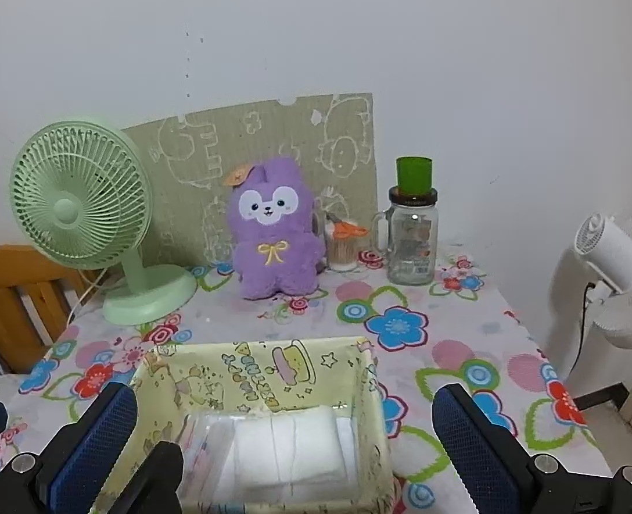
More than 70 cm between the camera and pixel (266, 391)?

Nope

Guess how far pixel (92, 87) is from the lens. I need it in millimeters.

500 mm

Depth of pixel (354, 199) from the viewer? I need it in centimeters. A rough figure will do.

63 cm

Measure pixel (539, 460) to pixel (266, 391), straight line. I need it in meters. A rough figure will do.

0.27 m

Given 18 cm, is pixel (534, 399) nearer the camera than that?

Nope

